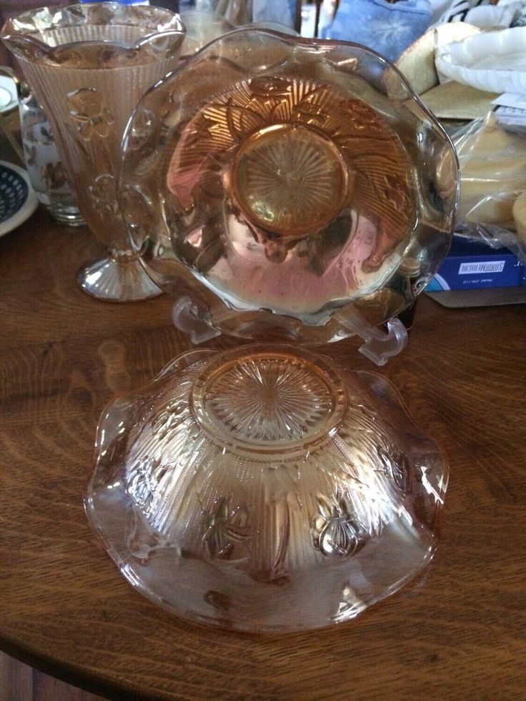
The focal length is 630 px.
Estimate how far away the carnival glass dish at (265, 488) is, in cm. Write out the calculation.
Edges: (87, 488), (446, 488)
Actual size ≈ 20.4 cm
Apparent size = 446 − 87 = 359 px
Distance from the camera = focal length × actual size / apparent size = 630 × 20.4 / 359 = 35.8 cm
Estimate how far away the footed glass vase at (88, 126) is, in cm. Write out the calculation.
Edges: (115, 3), (86, 293)
Actual size ≈ 21.9 cm
Apparent size = √((115 − 86)² + (293 − 3)²) = 291 px
Distance from the camera = focal length × actual size / apparent size = 630 × 21.9 / 291 = 47.4 cm
